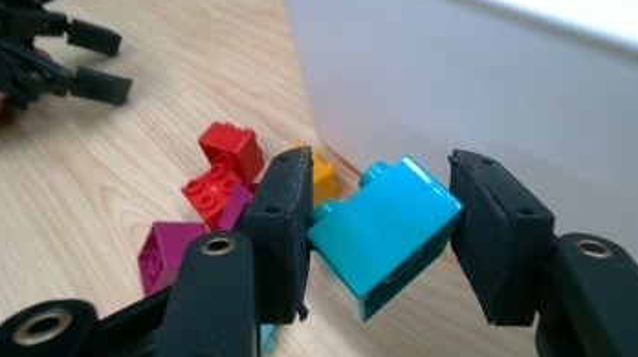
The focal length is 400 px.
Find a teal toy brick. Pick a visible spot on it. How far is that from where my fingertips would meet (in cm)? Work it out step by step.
Where the fingertips would meet: pixel (380, 191), depth ≈ 11.2 cm
Teal toy brick: pixel (384, 227), depth ≈ 8.9 cm
Forward = object depth - fingertip depth = 8.9 - 11.2 = -2.3 cm
Right of the fingertips ≈ -0.1 cm
Down from the fingertips ≈ 0.7 cm
Distance = √(forward² + right² + down²) = √((-2.3)² + (-0.1)² + 0.7²) = 2.4 cm
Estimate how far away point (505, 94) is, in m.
0.12
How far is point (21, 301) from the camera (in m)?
0.23
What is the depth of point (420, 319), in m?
0.20
